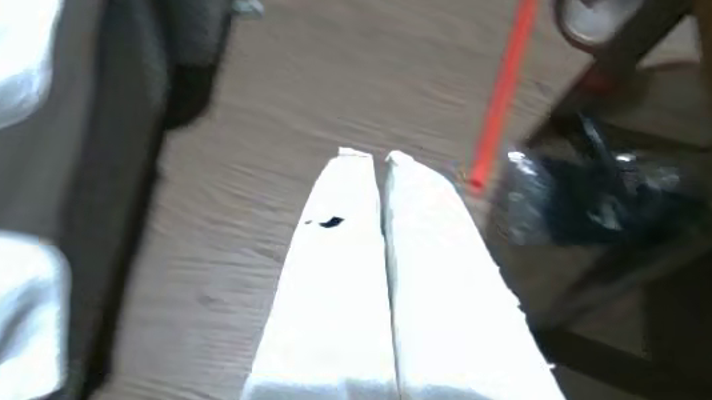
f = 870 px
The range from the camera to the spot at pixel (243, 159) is 0.849m.
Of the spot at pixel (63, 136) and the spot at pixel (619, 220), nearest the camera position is the spot at pixel (63, 136).
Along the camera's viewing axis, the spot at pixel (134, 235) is 0.812m out.
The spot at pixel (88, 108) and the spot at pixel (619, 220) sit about 0.549m from each other.
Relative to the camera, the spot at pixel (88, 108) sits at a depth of 0.501m.
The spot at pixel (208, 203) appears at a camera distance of 0.830m.
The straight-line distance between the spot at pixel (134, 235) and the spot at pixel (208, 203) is 0.077m.
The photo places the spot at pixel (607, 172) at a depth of 0.876m.
